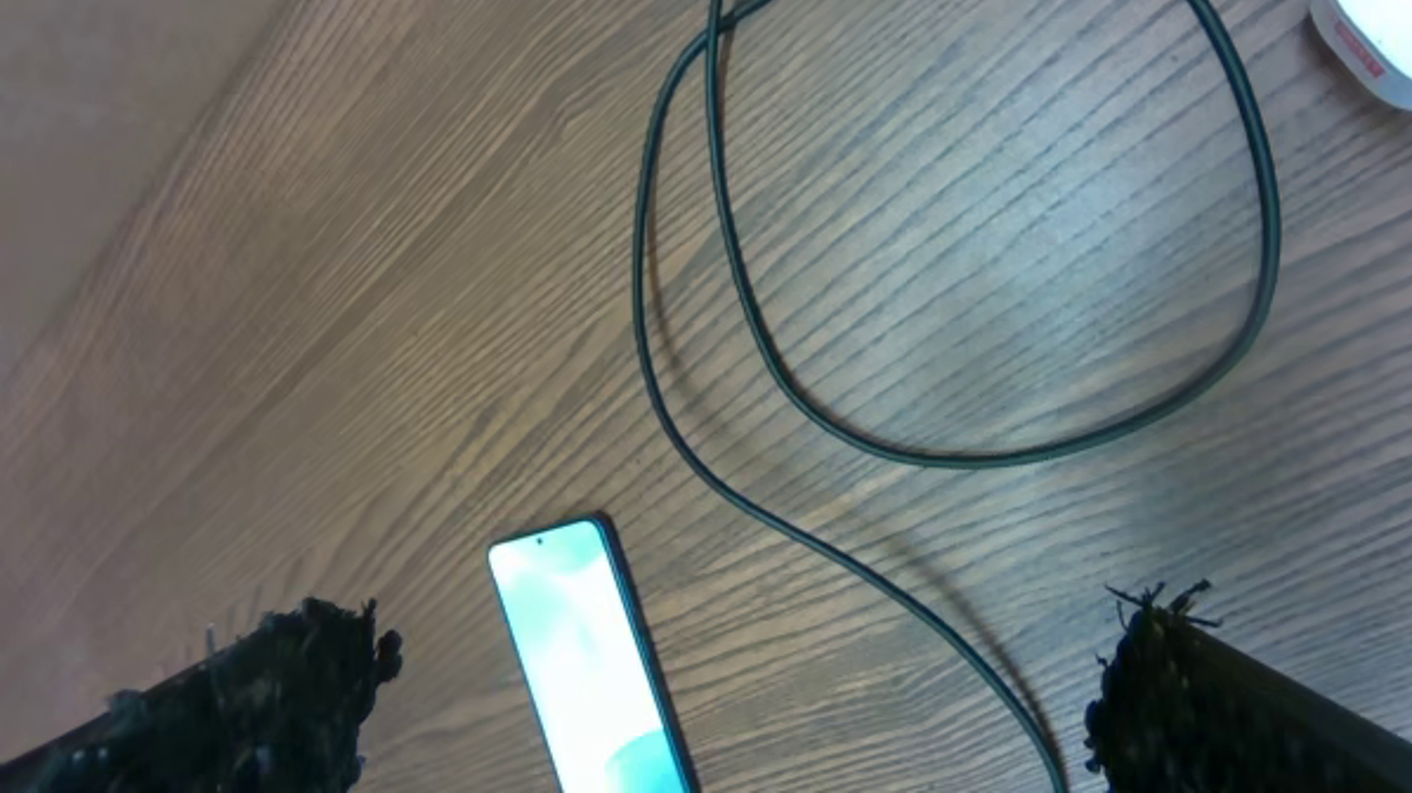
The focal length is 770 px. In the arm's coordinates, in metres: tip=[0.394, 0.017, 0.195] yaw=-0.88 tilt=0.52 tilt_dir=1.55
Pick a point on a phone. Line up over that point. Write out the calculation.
Phone: pixel (600, 699)
Spot straight below the gripper: (974, 409)
Offset right in the image ~ -0.163 m
Offset up in the image ~ -0.147 m
Image right, in the arm's axes = (cos(yaw), sin(yaw)) = (cos(-0.88), sin(-0.88)) = (0.637, -0.771)
Image up, in the arm's axes = (-sin(yaw), cos(yaw)) = (0.771, 0.637)
Move = offset right * image right + offset up * image up = -0.163 * (0.637, -0.771) + (-0.147) * (0.771, 0.637) = (-0.217, 0.032) m
Target = tip + move = (0.394, 0.017) + (-0.217, 0.032) = (0.177, 0.049) m
Distance to move = sqrt((-0.217)**2 + 0.032**2) = 0.219 m
Lined up before moving (within 0.02 m)? 0.219 >= 0.02, so no
